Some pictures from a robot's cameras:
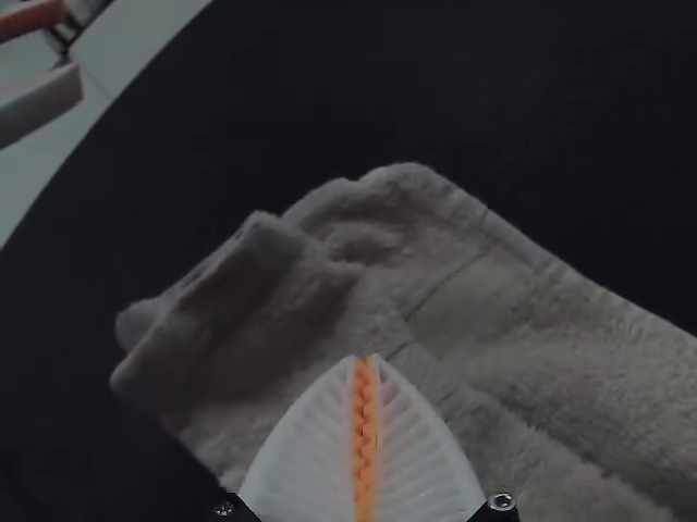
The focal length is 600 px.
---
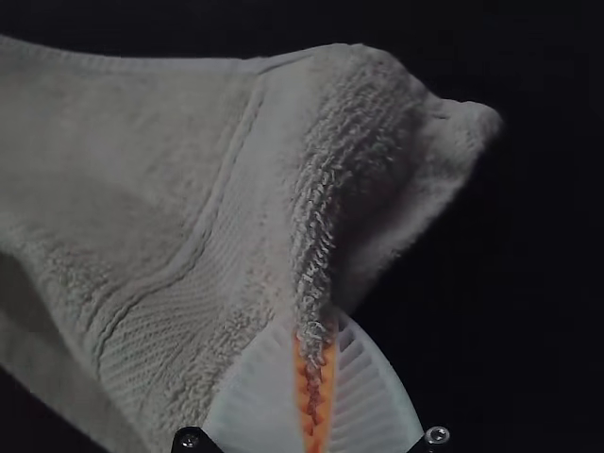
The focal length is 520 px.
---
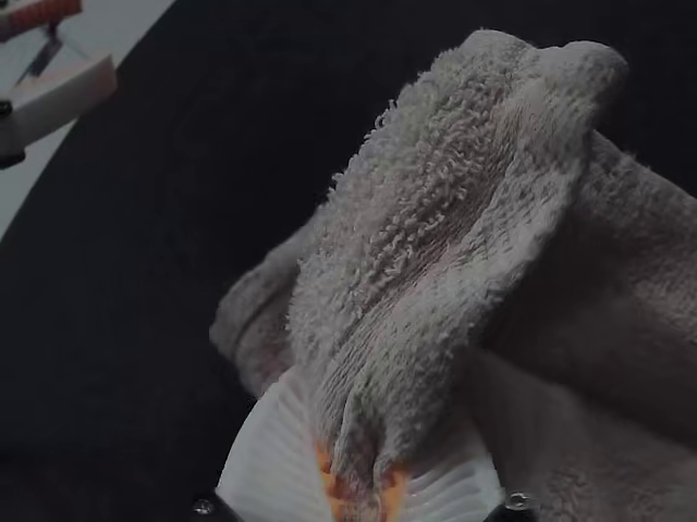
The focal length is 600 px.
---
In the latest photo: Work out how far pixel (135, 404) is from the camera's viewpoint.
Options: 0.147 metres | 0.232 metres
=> 0.232 metres
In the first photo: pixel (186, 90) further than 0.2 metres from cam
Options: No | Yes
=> Yes
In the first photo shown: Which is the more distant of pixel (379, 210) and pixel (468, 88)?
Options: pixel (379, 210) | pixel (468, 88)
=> pixel (468, 88)
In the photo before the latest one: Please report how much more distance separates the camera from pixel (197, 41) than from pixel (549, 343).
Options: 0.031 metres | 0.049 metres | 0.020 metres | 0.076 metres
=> 0.049 metres
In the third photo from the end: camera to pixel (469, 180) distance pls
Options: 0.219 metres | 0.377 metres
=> 0.219 metres
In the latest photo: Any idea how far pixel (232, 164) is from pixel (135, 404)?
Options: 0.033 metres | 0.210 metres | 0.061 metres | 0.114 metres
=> 0.114 metres
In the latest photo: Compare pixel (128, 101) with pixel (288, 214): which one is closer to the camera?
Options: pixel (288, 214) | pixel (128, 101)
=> pixel (288, 214)
